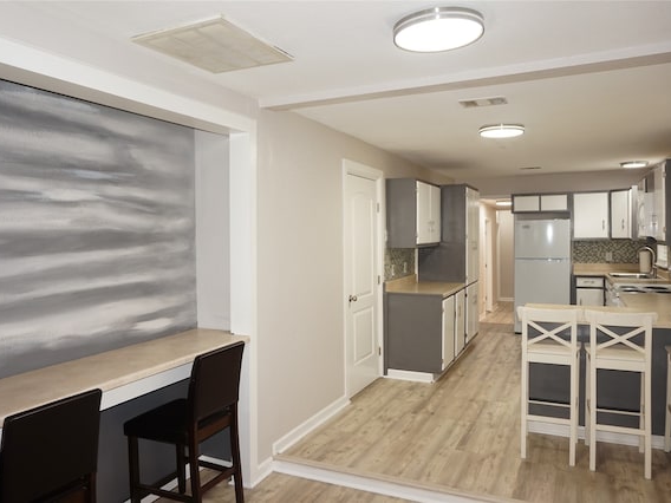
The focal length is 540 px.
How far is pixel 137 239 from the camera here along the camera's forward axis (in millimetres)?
3070

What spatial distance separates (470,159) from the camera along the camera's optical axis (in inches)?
258

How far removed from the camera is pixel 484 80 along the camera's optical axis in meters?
2.91

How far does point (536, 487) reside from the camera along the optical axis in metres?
3.21

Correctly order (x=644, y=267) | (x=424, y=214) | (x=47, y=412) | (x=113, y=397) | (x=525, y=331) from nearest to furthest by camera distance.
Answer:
1. (x=47, y=412)
2. (x=113, y=397)
3. (x=525, y=331)
4. (x=424, y=214)
5. (x=644, y=267)

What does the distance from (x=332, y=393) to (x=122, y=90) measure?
2965 millimetres

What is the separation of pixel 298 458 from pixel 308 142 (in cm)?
227

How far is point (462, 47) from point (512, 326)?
6869 millimetres

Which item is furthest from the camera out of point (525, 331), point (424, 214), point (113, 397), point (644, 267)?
point (644, 267)

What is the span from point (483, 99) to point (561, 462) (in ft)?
8.04

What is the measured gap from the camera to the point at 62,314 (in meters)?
2.61

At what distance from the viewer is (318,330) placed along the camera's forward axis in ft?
13.8

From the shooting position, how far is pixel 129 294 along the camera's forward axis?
302 cm

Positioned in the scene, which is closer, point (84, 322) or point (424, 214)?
point (84, 322)

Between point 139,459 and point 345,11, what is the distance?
267 cm

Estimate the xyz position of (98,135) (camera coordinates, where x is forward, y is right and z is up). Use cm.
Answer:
(280, -125, 61)

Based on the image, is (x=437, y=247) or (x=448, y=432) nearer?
(x=448, y=432)

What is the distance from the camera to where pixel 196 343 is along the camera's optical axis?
122 inches

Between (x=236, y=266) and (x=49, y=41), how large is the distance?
1660 mm

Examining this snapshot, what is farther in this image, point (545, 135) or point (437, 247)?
point (437, 247)

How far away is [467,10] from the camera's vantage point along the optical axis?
6.76 feet

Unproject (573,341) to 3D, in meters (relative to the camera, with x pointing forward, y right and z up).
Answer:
(3.44, 1.52, -0.58)

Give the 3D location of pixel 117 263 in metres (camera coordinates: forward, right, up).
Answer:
(2.94, -1.20, -0.07)
